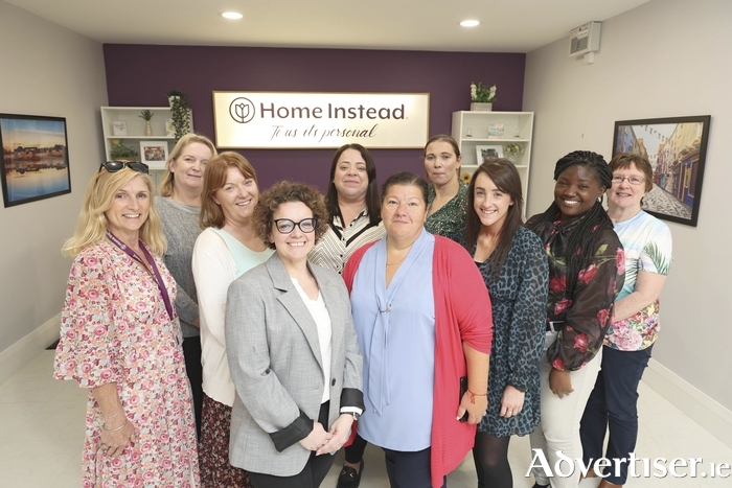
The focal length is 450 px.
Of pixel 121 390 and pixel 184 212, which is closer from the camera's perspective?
pixel 121 390

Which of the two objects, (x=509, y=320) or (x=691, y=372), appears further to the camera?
(x=691, y=372)

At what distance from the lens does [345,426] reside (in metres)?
1.45

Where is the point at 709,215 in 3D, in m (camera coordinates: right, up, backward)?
(2.16, 0.18, -2.82)

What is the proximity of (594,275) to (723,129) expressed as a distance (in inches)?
75.3

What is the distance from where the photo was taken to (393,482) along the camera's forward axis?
1750mm

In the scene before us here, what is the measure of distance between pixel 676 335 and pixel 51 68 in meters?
5.43

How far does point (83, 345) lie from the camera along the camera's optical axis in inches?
56.2

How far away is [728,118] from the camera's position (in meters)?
2.67

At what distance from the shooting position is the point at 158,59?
4949mm

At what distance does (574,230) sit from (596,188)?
6.9 inches

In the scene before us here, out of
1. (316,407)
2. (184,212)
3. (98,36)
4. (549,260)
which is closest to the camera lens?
(316,407)

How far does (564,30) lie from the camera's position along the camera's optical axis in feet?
13.8

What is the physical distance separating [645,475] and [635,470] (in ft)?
0.17

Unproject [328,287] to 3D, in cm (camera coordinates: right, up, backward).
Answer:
(-12, -14, -146)

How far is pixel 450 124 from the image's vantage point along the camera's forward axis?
216 inches

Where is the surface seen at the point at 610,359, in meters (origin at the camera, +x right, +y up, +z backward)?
(1.08, -0.51, -1.98)

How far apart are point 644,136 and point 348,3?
2.44 meters

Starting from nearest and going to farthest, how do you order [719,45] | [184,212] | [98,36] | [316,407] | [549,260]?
1. [316,407]
2. [549,260]
3. [184,212]
4. [719,45]
5. [98,36]

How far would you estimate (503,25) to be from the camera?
408cm

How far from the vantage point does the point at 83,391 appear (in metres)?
3.16

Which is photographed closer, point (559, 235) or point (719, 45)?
point (559, 235)

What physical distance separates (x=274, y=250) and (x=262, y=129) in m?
3.86
